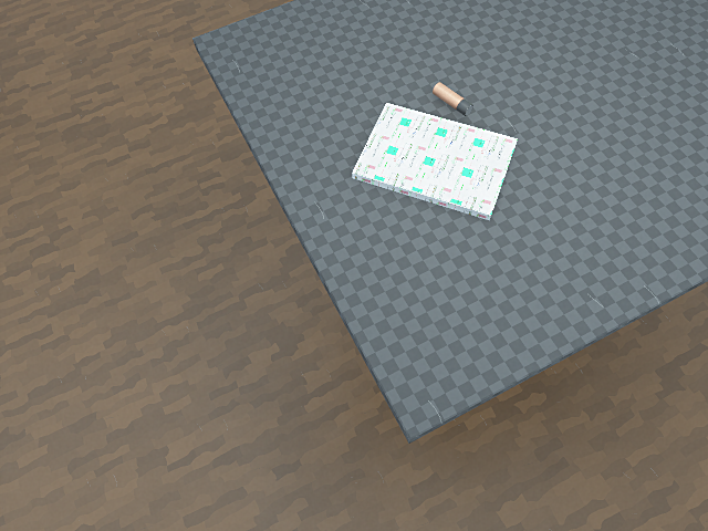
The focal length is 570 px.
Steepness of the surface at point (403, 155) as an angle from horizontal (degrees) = 0
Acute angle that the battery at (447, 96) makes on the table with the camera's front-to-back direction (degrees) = 40
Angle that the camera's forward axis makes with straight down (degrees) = 27
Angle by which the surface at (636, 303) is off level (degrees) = 0
